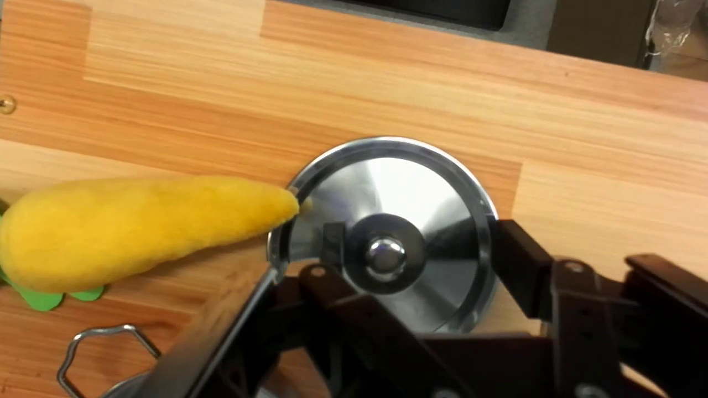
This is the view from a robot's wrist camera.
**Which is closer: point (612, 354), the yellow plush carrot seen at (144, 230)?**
point (612, 354)

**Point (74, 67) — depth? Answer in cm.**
approximately 17.3 centimeters

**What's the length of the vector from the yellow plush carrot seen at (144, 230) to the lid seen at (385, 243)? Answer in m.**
approximately 0.094 meters

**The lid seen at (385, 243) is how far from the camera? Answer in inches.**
approximately 6.9 inches

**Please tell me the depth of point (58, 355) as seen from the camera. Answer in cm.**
approximately 18.0 centimeters

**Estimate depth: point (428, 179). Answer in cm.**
approximately 17.4 centimeters

